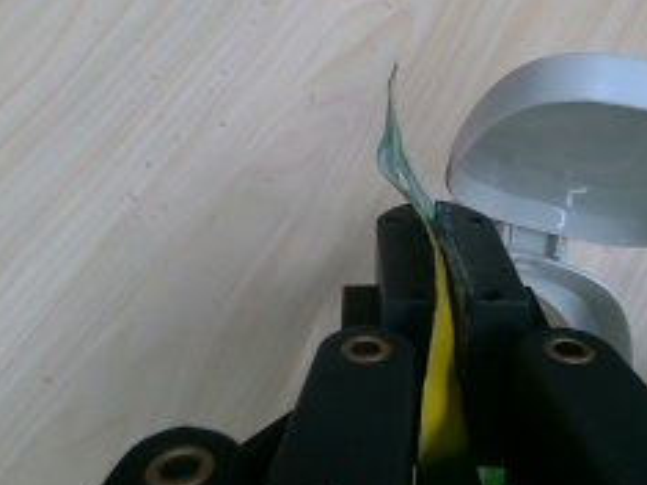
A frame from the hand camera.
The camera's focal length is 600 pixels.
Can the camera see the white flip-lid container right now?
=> yes
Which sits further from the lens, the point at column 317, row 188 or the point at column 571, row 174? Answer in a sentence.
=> Of the point at column 571, row 174 and the point at column 317, row 188, the one with the larger depth is the point at column 317, row 188.
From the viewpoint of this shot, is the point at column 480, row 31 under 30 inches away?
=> yes
